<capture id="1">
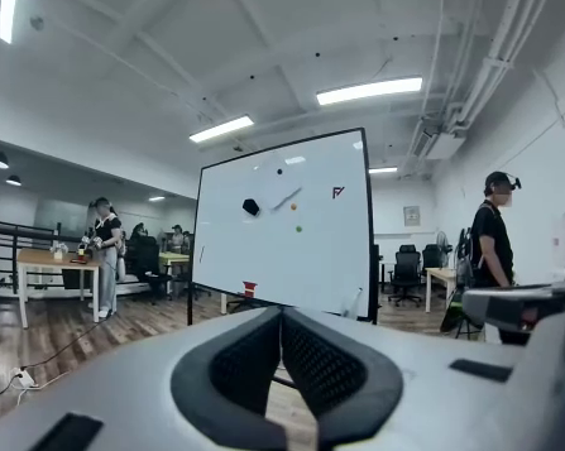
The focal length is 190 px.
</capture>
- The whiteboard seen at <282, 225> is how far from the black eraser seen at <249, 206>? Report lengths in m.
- 0.24 meters
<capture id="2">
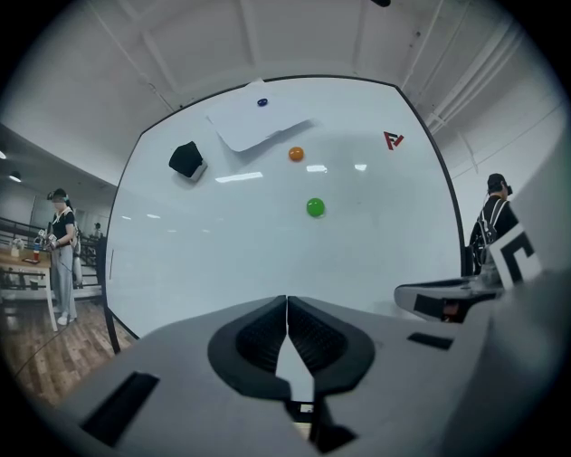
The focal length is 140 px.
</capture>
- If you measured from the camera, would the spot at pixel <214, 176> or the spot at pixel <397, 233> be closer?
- the spot at pixel <397, 233>
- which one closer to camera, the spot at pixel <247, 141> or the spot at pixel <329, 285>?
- the spot at pixel <329, 285>
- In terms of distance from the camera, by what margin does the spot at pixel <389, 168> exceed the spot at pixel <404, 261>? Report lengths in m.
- 0.03 meters
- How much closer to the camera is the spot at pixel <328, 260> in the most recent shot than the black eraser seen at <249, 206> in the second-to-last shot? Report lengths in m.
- 0.89 meters
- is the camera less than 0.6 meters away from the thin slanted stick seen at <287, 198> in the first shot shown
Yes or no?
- no
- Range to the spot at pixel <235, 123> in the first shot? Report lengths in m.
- 2.61 meters
